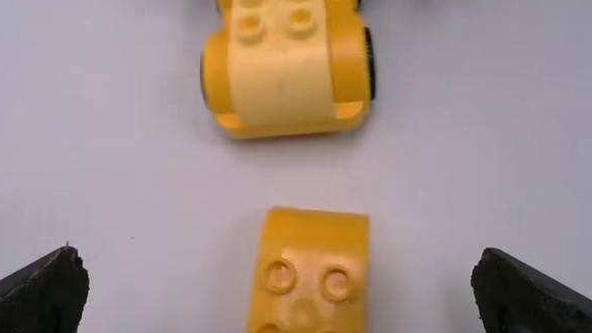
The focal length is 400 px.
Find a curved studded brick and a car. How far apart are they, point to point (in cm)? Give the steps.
Curved studded brick: pixel (305, 300), depth ~ 10.6 cm
Car: pixel (281, 42), depth ~ 12.4 cm
Difference across the image ~ 7.3 cm
Depth difference = 12.4 - 10.6 = 1.8 cm
Total distance = sqrt(difference across the image**2 + depth difference**2) = sqrt(7.3**2 + 1.8**2) = 7.5 cm
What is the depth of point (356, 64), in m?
0.13
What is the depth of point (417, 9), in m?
0.17
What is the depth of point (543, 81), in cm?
14.4
